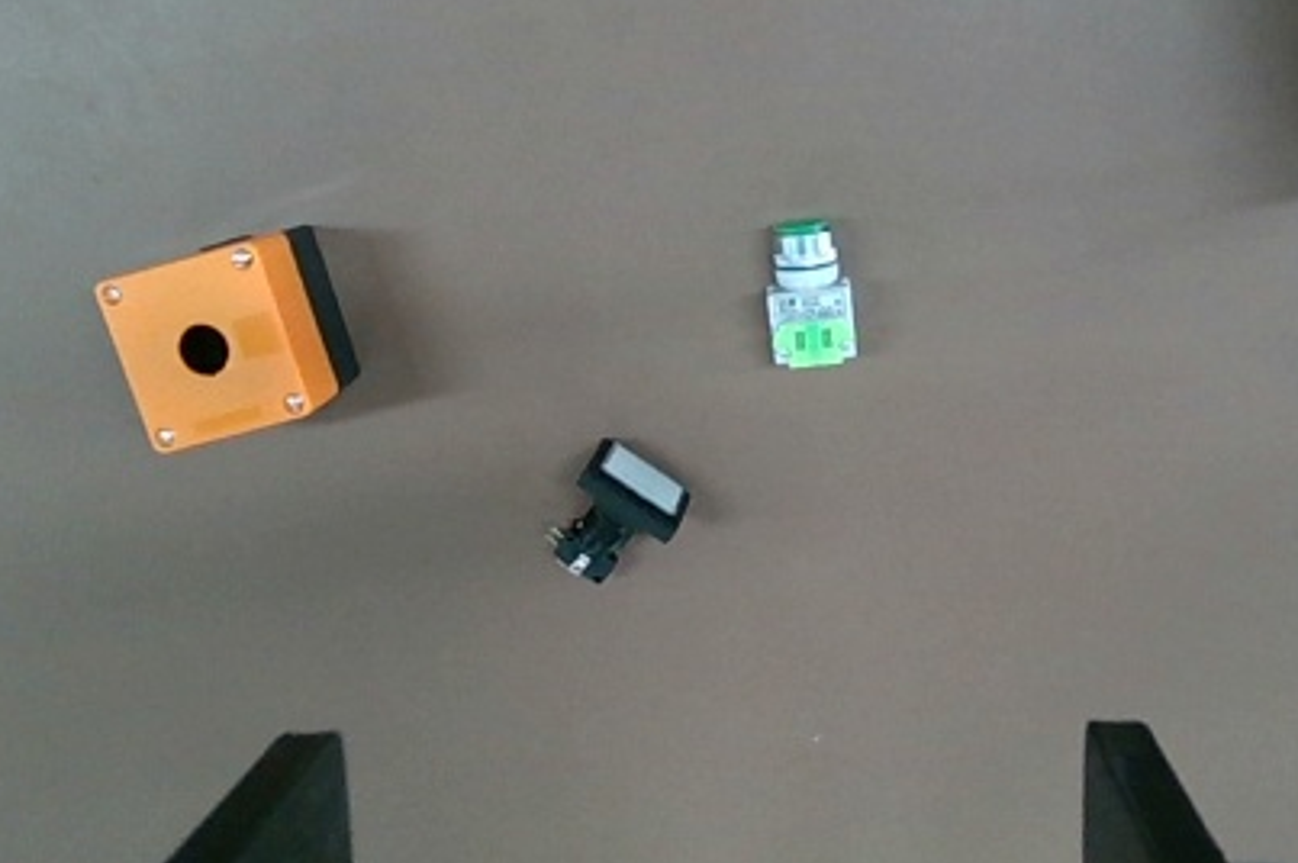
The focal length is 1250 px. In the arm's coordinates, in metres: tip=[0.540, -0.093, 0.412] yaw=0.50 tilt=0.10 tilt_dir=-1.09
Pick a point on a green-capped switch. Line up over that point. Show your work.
Green-capped switch: at (810, 304)
Spot straight below the gripper: (780, 255)
Error right in the image ~ 0.013 m
Error up in the image ~ -0.021 m
Image right, in the arm's axes = (cos(yaw), sin(yaw)) = (cos(0.50), sin(0.50)) = (0.878, 0.479)
Image up, in the arm's axes = (-sin(yaw), cos(yaw)) = (-0.479, 0.878)
Move = error right * image right + error up * image up = 0.013 * (0.878, 0.479) + (-0.021) * (-0.479, 0.878) = (0.021, -0.012) m
New position = tip + move = (0.540, -0.093) + (0.021, -0.012) = (0.561, -0.105) m
Length of the move = sqrt(0.021**2 + (-0.012)**2) = 0.024 m
Lined up already (within 0.02 m)? 0.024 >= 0.02, so no
